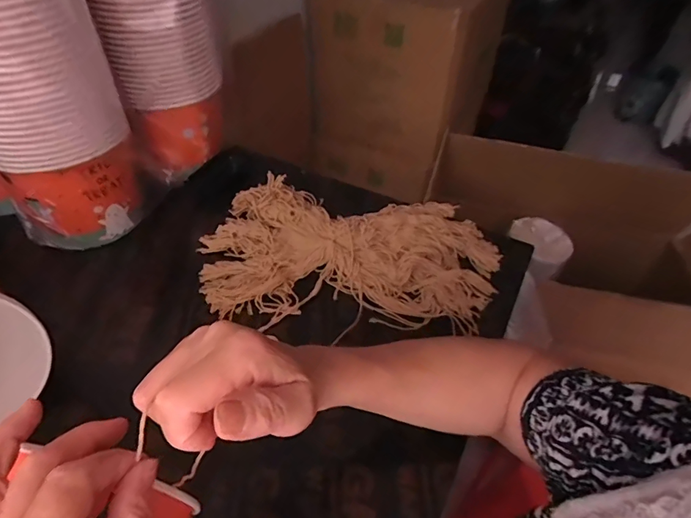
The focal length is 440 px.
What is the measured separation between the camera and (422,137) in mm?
1398

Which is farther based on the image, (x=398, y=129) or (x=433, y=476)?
(x=398, y=129)

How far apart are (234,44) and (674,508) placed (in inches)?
56.51

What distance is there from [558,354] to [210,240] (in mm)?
727

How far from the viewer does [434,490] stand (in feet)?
1.28

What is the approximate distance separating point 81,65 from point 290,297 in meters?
0.33

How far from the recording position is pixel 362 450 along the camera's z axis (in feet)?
1.34

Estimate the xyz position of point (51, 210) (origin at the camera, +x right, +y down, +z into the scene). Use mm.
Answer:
(-360, -59, 535)

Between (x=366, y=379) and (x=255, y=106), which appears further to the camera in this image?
(x=255, y=106)

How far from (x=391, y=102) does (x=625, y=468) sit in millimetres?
1198

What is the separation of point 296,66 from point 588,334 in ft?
3.50

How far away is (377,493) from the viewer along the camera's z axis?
377 mm

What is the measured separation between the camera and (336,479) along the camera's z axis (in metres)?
0.39

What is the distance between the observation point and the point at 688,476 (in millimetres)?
215

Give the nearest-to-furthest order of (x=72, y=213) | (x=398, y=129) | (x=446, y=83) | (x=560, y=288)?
(x=72, y=213)
(x=560, y=288)
(x=446, y=83)
(x=398, y=129)

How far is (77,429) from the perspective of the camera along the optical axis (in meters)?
0.23

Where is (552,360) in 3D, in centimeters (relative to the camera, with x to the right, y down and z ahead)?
(42.8, 21.0, 90.3)

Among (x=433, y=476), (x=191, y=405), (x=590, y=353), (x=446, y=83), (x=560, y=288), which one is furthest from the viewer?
(x=446, y=83)

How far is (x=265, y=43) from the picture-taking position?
1.29 metres

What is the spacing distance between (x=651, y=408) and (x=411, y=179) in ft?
4.35

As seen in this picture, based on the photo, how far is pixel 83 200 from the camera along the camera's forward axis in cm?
53.4

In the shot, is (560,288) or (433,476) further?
(560,288)

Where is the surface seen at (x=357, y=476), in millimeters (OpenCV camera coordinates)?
(11, 192, 387)
